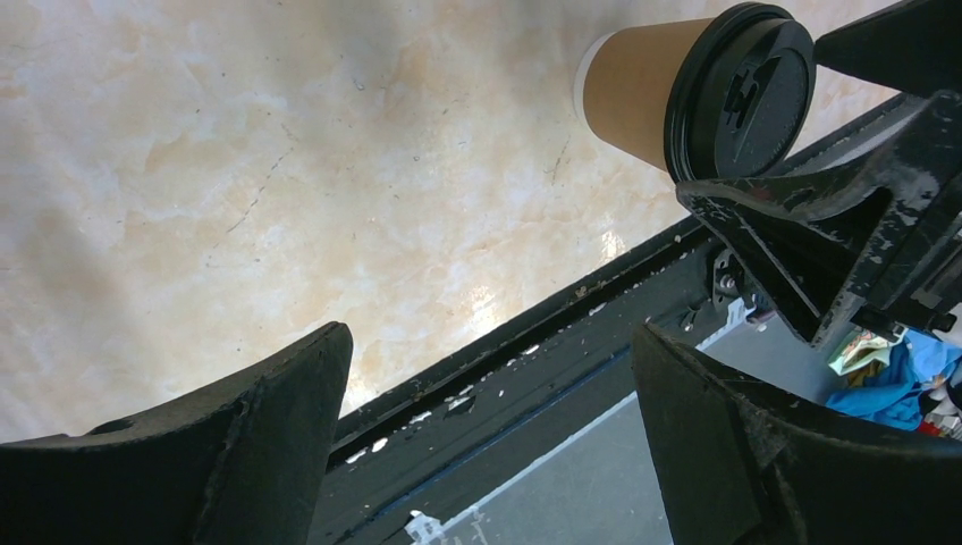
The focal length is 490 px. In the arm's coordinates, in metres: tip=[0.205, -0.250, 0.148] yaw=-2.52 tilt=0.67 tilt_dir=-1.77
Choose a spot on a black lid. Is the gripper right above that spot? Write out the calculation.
Black lid: at (740, 99)
Spot straight below the gripper: (357, 215)
Gap right in the image ≈ 0.149 m
Gap up in the image ≈ 0.060 m
Image right, in the arm's axes = (cos(yaw), sin(yaw)) = (cos(-2.52), sin(-2.52)) = (-0.813, -0.582)
Image up, in the arm's axes = (-sin(yaw), cos(yaw)) = (0.582, -0.813)
Move = gap right × image right + gap up × image up = 0.149 × (-0.813, -0.582) + 0.060 × (0.582, -0.813) = (-0.086, -0.135) m
Target = tip + move = (0.205, -0.250) + (-0.086, -0.135) = (0.119, -0.385) m
Distance to move = √((-0.086)² + (-0.135)²) = 0.160 m
Lined up (within 0.02 m)? 0.160 ≥ 0.02, so no
